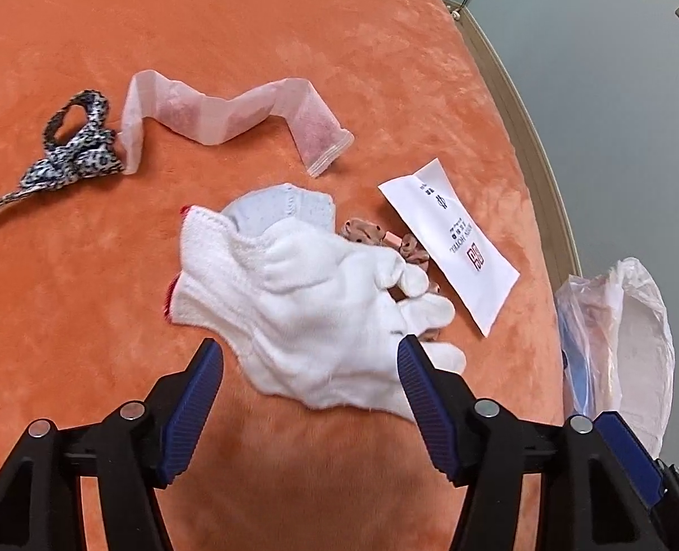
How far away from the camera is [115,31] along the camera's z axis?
0.636 ft

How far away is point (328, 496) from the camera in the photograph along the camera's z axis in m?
0.152

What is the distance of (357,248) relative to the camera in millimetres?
149

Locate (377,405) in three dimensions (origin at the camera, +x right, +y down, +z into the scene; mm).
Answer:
(19, 64, 161)

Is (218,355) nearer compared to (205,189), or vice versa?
(218,355)

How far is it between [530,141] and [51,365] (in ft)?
4.827

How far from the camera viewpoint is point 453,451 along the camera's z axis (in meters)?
0.070

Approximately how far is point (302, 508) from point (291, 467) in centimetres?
2.5

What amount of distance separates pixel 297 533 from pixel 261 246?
0.483ft

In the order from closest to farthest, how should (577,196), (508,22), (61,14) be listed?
(61,14), (577,196), (508,22)

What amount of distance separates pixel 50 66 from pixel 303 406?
12.48 inches

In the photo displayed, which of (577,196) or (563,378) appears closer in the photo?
(563,378)

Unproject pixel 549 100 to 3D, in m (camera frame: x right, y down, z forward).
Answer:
(0.845, -0.656, 1.035)

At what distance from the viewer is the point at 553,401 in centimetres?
22.3

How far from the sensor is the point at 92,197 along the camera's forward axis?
15.7 centimetres

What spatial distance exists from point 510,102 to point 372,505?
1.536 meters

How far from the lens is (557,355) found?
242mm

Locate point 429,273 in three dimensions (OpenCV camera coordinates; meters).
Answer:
(0.056, -0.001, 0.209)

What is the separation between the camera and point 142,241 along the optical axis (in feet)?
0.531

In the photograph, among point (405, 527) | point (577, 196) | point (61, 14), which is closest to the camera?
point (405, 527)

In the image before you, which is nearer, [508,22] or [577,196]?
[577,196]

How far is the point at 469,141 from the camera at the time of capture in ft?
0.889

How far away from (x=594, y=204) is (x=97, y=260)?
1259 mm
